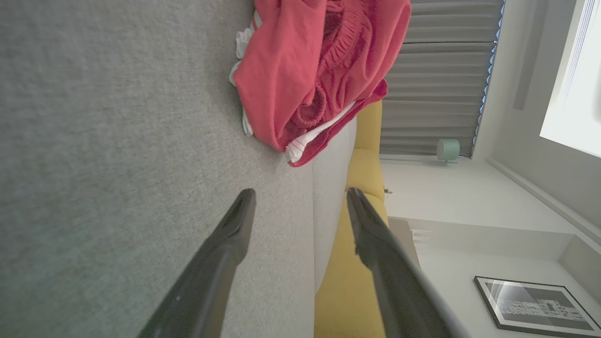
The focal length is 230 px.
### What's the camera depth reading for the spot at (73,49)?
1: 0.03 meters
2: 0.07 meters
2: 0.07 meters

### Depth estimate for the spot at (449,52), please.
1: 2.98 meters
2: 7.20 meters
3: 4.64 meters
4: 11.20 meters
1: 2.98 meters

### whats closer to the camera the spot at (469,307) or the spot at (418,196)
1: the spot at (418,196)
2: the spot at (469,307)
2: the spot at (469,307)

### Can you tell if the spot at (193,177) is closer to the camera than the spot at (178,307)?
1: Yes
2: No
2: No

### The spot at (469,307) from the spot at (418,196), distance?
1: 1.68 meters
2: 1.08 meters
3: 2.60 meters
4: 4.03 meters
2: 1.08 meters

### what is distance between the spot at (73,49) and the spot at (178,307)
1: 0.05 meters
2: 0.17 meters
3: 0.32 meters
4: 0.09 meters
4: 0.09 meters

### What's the z-distance of the spot at (487,25) from the camera?
1: 2.76 meters
2: 5.95 meters
1: 2.76 meters

